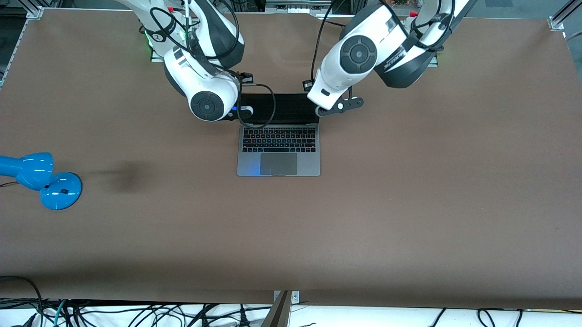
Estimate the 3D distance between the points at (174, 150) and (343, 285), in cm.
77.5
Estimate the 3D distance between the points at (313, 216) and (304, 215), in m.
0.03
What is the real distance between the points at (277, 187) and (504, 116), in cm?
94.3
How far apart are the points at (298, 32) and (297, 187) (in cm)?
68.8
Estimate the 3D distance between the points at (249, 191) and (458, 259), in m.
0.75
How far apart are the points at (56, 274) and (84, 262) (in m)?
0.09
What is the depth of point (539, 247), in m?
1.01
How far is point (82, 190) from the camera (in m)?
1.07
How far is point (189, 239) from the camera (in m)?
1.02
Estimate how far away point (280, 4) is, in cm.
215.7
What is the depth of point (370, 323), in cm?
94.3
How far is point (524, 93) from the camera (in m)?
1.20
